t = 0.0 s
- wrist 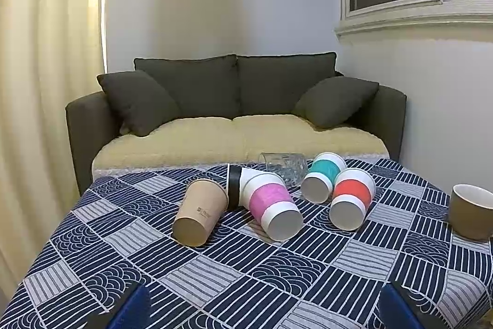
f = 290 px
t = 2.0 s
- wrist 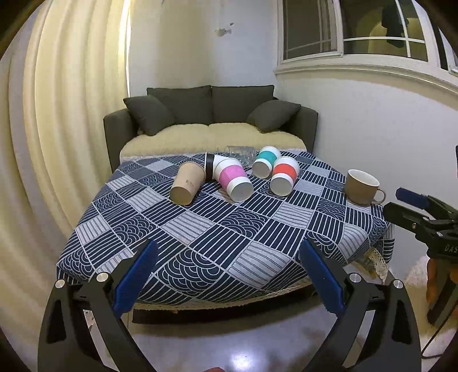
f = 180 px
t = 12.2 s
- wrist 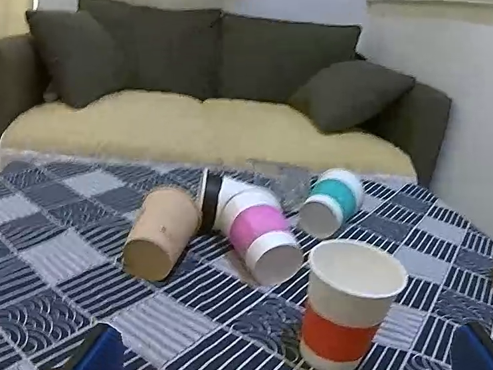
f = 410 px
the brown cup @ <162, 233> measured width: 5.8 cm
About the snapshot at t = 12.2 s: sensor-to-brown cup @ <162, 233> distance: 37.3 cm
